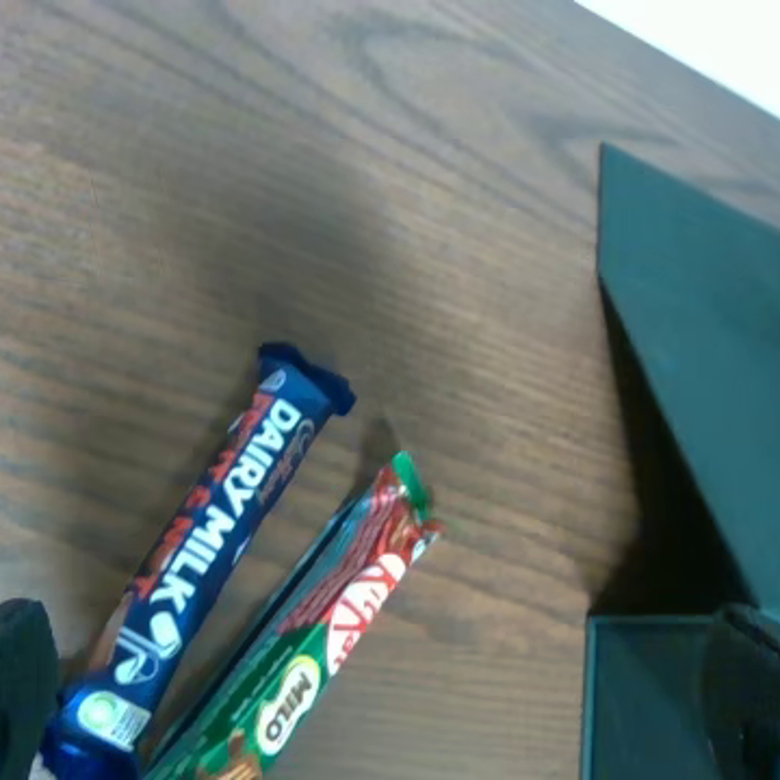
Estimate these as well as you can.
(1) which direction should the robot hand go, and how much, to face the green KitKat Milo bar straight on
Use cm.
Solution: 4.0 cm to the left, 10.4 cm down
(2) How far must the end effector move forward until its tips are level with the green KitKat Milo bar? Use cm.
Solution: 6.2 cm
